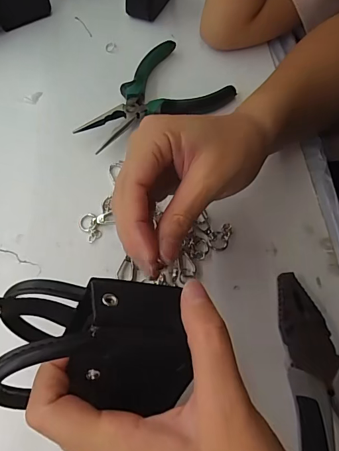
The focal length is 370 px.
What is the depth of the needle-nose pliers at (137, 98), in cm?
36.1
